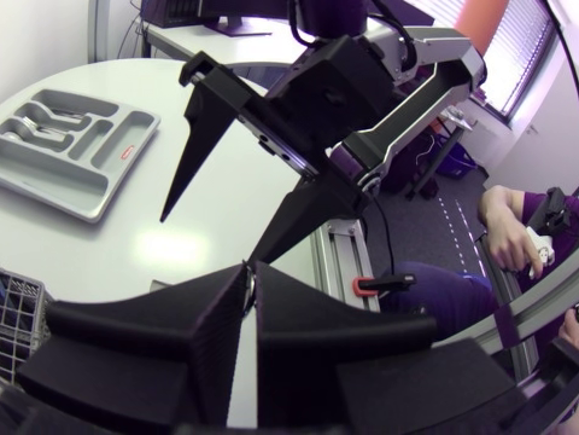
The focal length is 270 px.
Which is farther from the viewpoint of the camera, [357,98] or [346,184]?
[346,184]

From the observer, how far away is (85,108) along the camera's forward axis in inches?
17.61

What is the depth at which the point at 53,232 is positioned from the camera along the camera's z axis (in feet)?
0.986

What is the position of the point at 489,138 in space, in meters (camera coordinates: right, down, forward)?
(2.519, -0.904, 2.635)

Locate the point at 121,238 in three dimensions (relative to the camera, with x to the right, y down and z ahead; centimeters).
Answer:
(-24.4, 3.5, 34.5)

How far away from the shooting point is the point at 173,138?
0.509m

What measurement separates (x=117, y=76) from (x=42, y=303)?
70.7cm

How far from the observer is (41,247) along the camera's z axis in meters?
0.279

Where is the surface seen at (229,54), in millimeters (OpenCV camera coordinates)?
(-219, -623, 901)

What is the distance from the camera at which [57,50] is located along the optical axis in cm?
58.7

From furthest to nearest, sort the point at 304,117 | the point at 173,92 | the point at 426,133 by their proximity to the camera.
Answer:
the point at 426,133
the point at 173,92
the point at 304,117

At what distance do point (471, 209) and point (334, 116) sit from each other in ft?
9.087

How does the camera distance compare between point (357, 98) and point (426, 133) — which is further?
point (426, 133)

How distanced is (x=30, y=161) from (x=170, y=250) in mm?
336

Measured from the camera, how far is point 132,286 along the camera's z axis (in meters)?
0.312

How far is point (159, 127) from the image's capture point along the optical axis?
1.696 feet

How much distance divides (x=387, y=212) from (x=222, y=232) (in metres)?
1.566

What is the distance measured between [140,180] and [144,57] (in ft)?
3.934

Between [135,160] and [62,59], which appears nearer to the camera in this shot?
[135,160]

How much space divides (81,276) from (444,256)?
199.0 cm

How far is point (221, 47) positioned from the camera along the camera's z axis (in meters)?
0.933

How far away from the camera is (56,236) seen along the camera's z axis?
0.299 metres

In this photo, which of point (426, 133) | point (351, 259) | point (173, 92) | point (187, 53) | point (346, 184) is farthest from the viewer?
point (426, 133)
